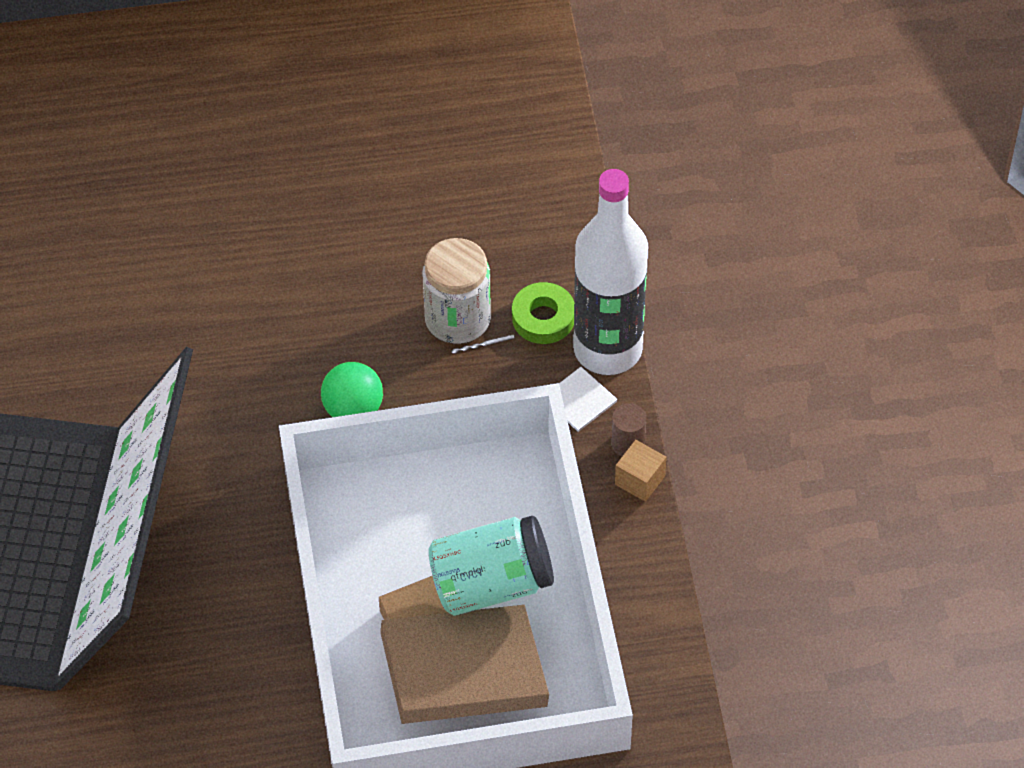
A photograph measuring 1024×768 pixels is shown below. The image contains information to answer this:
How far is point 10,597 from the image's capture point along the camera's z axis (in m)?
3.157

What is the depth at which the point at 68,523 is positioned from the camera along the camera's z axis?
126.17 inches

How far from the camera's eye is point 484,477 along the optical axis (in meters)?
3.244

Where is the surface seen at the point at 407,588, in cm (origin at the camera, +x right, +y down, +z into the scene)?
(-10.8, 21.1, 313.3)

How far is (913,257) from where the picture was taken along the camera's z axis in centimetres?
448.7

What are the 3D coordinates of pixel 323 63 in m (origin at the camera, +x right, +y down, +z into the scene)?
(-0.221, -0.376, 3.562)

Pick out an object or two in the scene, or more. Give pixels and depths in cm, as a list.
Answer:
- box (463, 664): 305.1 cm
- bottle (610, 283): 317.4 cm

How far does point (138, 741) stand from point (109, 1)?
0.973 metres

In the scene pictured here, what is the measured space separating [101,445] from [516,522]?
0.493 m

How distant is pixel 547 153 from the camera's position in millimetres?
3487

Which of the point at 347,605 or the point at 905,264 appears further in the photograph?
the point at 905,264

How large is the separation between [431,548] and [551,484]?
0.221m

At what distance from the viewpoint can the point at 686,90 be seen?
4663mm

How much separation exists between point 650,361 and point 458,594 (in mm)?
1386

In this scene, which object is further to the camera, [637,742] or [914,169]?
[914,169]

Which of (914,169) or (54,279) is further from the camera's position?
(914,169)

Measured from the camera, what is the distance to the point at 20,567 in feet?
10.419

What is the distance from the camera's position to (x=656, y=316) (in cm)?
443.2
